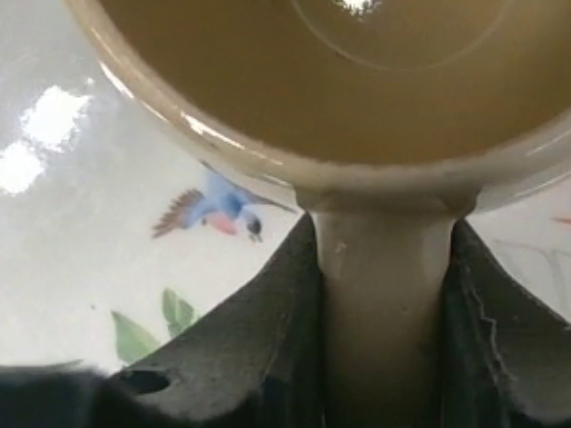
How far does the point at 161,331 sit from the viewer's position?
0.691ft

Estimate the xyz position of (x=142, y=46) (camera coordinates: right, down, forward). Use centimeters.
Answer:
(-1.7, -2.0, 10.0)

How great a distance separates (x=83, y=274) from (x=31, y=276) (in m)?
0.01

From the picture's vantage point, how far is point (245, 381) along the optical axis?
0.251ft

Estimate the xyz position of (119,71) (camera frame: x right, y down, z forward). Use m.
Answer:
(-0.019, -0.017, 0.099)

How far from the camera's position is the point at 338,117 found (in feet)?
0.40

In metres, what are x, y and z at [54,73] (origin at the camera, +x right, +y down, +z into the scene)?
(-0.053, -0.033, 0.199)

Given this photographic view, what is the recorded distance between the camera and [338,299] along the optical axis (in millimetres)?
107

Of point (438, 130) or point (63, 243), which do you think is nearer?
point (438, 130)

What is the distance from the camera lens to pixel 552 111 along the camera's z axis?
0.10 m

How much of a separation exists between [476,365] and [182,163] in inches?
5.12

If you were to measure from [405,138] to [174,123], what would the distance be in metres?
0.03

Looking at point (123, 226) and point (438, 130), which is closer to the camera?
point (438, 130)

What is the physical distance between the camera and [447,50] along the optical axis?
141mm

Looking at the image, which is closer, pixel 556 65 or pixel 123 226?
pixel 556 65

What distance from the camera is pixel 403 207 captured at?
0.10 m

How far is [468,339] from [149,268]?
5.13 inches

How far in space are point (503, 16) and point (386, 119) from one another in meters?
0.03

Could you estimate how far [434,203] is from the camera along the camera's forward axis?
0.333 ft

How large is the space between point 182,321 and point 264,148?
0.12m

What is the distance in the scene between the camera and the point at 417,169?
99 mm
